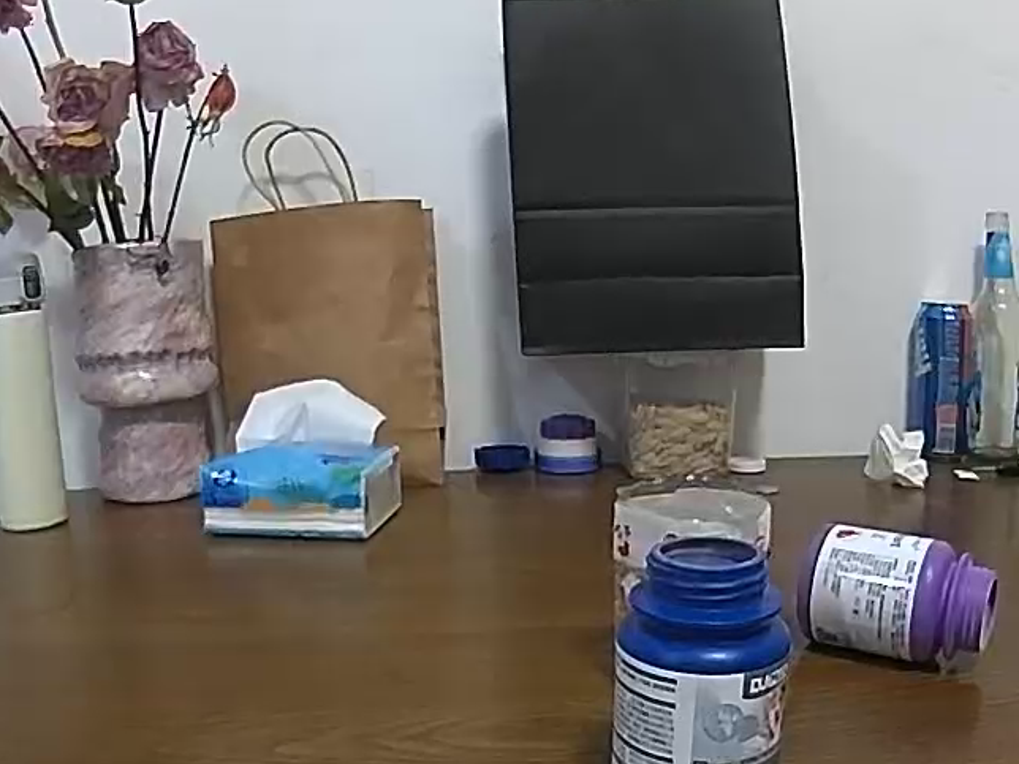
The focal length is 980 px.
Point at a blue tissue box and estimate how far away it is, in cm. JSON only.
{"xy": [277, 491], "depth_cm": 71.8}
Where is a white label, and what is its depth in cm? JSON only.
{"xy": [866, 568], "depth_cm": 44.6}
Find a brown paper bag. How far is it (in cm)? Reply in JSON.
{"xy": [329, 290], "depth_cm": 87.2}
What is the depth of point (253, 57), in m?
0.861
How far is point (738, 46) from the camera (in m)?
0.741
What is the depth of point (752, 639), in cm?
31.3
